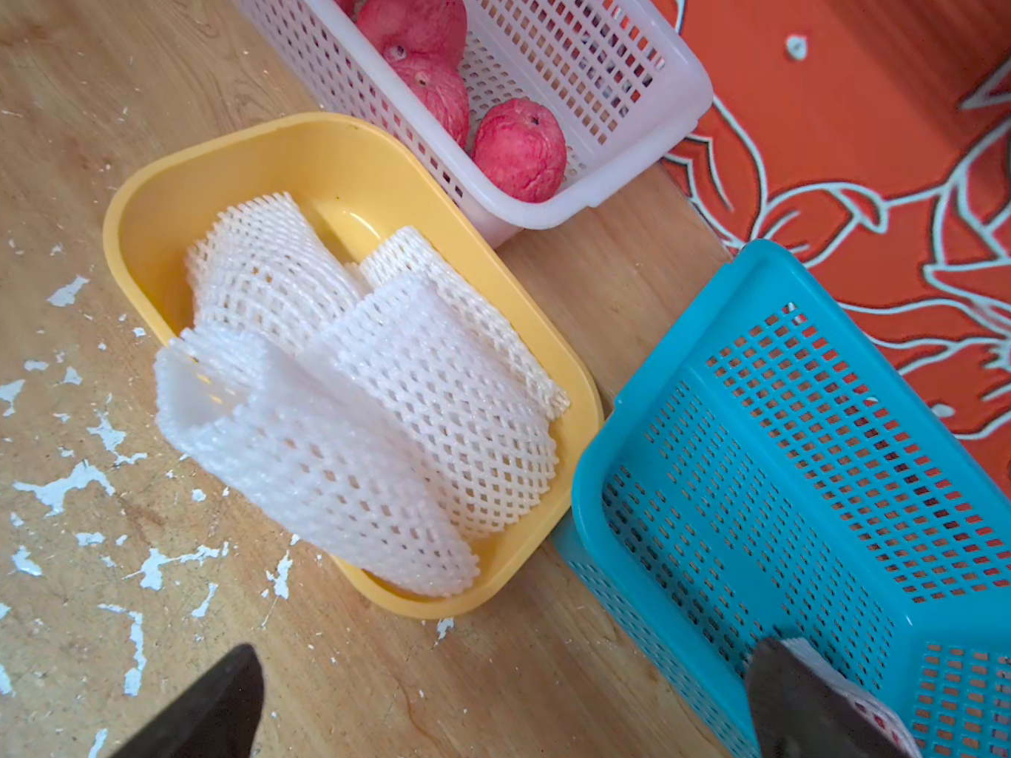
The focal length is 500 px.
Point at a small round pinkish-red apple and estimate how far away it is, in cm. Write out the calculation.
Location: (520, 145)
Opposite edges: (477, 133), (566, 164)
Span in pixels = √((566 - 477)² + (164 - 133)²) = 94 px
Actual span ≈ 6.4 cm
Depth = focal length × actual span / span in pixels = 500 × 6.4 / 94 = 34.0 cm
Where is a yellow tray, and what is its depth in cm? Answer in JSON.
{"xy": [357, 182], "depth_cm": 30.9}
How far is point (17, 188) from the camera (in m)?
0.27
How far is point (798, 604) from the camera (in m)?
0.37
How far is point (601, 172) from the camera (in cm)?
29.8
